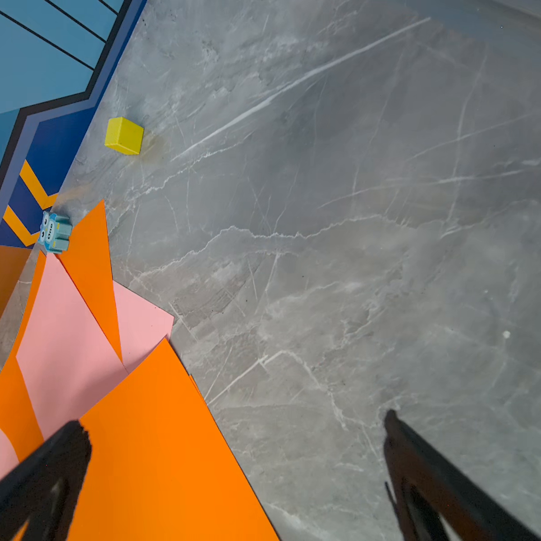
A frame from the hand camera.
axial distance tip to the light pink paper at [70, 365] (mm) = 253
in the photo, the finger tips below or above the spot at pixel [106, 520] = above
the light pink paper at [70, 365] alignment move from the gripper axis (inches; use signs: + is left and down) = [+9.0, +8.5]
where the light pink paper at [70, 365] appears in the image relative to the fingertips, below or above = above
